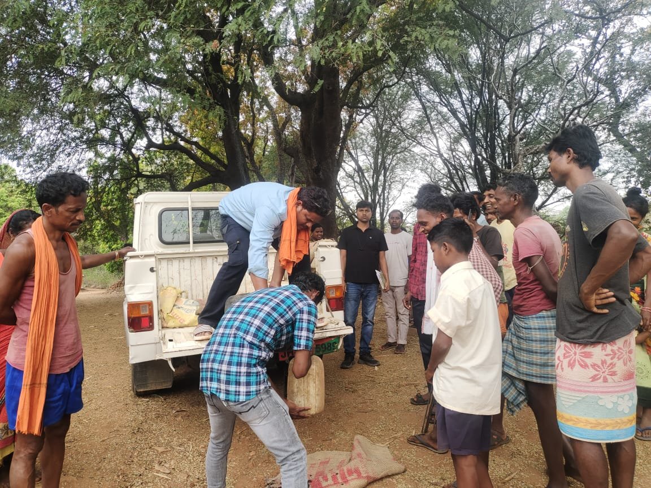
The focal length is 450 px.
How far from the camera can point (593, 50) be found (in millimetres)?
8062

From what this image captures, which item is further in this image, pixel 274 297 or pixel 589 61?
pixel 589 61

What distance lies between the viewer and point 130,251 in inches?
124

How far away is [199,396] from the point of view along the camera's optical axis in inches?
179

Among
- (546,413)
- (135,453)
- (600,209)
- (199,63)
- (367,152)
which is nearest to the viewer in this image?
(600,209)

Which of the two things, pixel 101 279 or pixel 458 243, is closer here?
pixel 458 243

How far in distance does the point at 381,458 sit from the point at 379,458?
1cm

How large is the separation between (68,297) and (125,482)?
4.58 ft

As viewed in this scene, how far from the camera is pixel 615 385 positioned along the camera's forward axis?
209 cm

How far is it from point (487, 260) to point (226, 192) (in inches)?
140

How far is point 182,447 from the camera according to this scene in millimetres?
3479

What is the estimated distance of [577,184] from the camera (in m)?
2.22

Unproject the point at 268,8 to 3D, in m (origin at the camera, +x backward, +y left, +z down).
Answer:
(-5.61, 0.70, -2.90)

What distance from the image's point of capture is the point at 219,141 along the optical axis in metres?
12.9

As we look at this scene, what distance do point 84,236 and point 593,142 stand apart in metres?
11.3

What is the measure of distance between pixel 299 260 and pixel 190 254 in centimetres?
165

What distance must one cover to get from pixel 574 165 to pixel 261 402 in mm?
1898

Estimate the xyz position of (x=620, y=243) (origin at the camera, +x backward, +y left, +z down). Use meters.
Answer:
(-1.89, -1.23, 0.00)

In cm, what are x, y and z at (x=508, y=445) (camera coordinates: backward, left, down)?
(-334, -134, 148)

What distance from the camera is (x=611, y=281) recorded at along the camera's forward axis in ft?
6.88

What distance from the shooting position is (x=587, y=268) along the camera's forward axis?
2.10 meters

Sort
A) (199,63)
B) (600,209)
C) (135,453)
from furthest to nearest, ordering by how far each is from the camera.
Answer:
(199,63), (135,453), (600,209)

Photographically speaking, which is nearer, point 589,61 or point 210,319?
point 210,319
